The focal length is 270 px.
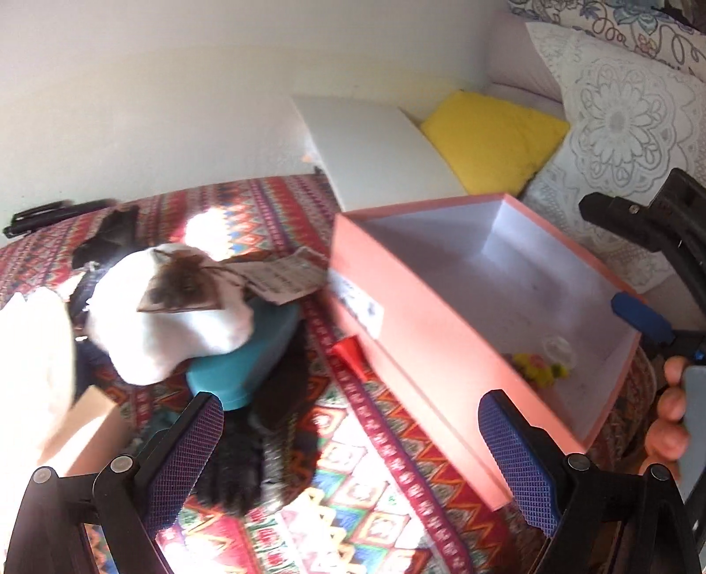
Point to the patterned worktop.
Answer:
(353,477)

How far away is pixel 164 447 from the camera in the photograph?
0.212ft

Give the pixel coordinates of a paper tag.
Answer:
(287,278)

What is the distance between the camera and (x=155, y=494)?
49mm

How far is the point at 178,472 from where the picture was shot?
6.4 cm

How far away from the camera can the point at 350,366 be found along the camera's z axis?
1.115 feet

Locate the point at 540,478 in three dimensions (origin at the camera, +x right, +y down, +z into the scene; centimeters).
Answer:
(5.3, 5.2, 5.5)

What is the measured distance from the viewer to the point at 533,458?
61 mm

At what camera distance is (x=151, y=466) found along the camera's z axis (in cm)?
5.5

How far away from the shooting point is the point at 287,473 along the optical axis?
0.237m

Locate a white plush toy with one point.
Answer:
[168,309]

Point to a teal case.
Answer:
(247, 367)

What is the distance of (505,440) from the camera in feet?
0.257
